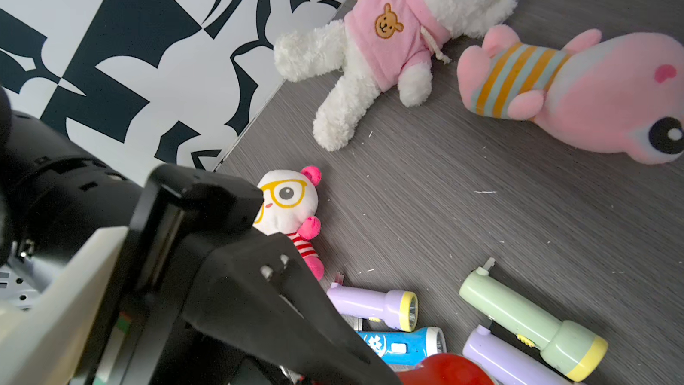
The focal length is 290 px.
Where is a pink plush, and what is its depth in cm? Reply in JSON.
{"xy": [610, 95], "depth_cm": 25.0}
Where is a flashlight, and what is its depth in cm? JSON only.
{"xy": [573, 349], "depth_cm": 26.3}
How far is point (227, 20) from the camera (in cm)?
54.0
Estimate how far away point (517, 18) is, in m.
0.385
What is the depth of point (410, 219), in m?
0.407
